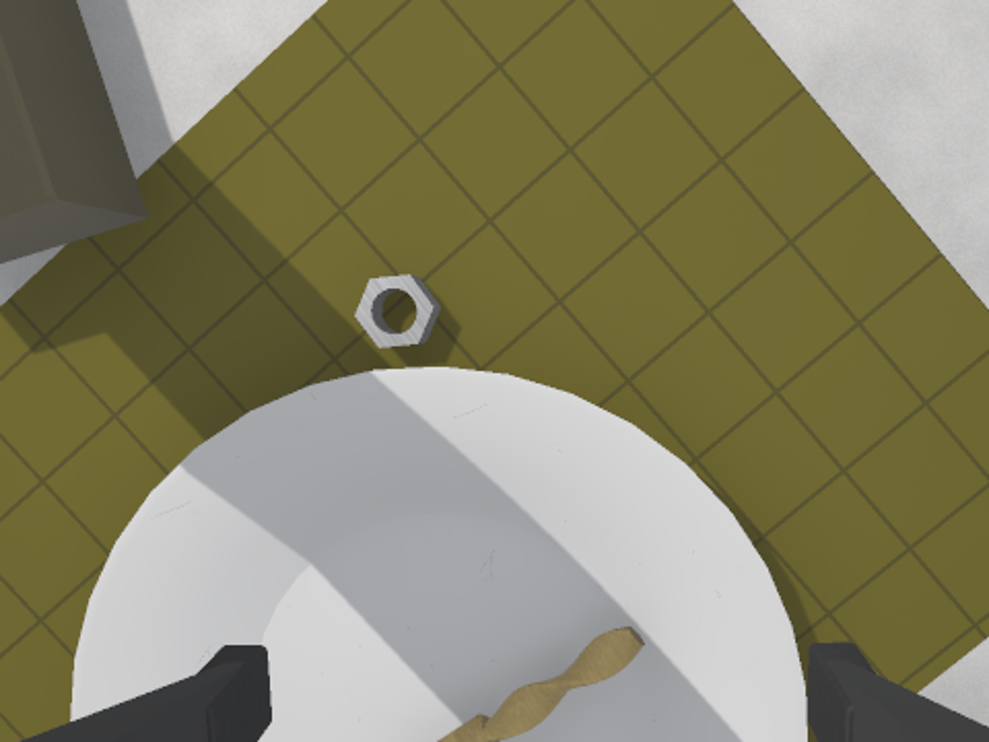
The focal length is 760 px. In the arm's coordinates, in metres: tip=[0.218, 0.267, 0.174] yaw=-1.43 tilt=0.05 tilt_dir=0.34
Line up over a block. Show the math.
Block: at (15, 135)
Going straight down, the gripper lands at: (559, 543)
Error right in the picture ≈ -0.125 m
Error up in the picture ≈ 0.111 m
Picture right, in the arm's axes = (cos(yaw), sin(yaw)) = (cos(-1.43), sin(-1.43)) = (0.140, -0.990)
Picture up, in the arm's axes = (-sin(yaw), cos(yaw)) = (0.990, 0.140)
Move = error right × picture right + error up × picture up = -0.125 × (0.140, -0.990) + 0.111 × (0.990, 0.140) = (0.092, 0.139) m
Target = tip + move = (0.218, 0.267) + (0.092, 0.139) = (0.310, 0.406) m
Length of the move = √(0.092² + 0.139²) = 0.167 m
Already lined up (within 0.02 m)? 0.167 ≥ 0.02, so no
